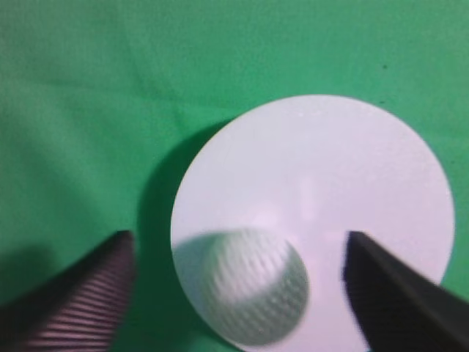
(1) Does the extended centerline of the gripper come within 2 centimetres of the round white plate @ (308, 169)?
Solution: no
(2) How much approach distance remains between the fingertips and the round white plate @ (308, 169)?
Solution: 5 centimetres
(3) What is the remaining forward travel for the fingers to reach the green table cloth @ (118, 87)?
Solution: 8 centimetres
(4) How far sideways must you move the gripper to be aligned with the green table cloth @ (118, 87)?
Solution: 6 centimetres left
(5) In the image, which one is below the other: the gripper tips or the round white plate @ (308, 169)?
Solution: the gripper tips
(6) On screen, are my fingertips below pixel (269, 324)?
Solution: no
